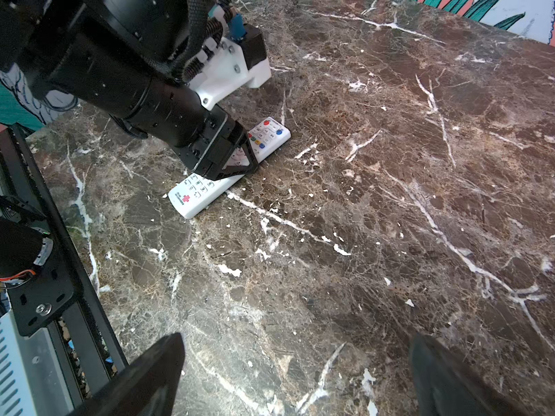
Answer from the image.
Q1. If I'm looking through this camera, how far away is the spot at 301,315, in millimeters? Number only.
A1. 246

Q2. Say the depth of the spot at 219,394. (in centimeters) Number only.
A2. 23.1

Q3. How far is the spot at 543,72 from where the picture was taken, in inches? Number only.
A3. 12.7

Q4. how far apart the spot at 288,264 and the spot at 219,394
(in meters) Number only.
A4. 0.137

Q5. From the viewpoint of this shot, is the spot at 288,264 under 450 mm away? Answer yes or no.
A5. Yes.

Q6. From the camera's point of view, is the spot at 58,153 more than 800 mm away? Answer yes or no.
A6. No.

